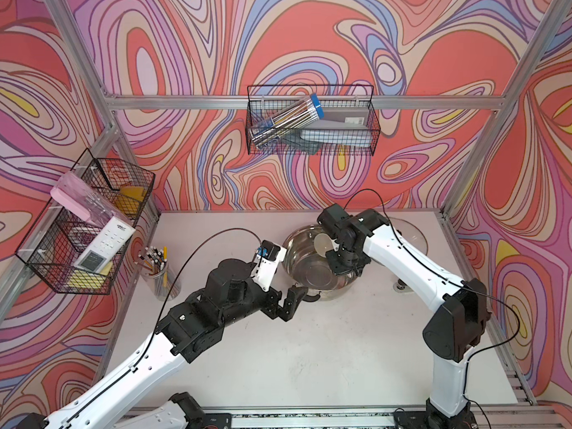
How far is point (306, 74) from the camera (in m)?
0.880
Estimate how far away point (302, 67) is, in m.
0.864
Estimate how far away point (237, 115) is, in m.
0.967
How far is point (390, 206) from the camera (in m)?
1.261
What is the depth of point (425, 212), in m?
1.257
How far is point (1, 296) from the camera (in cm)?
56.6
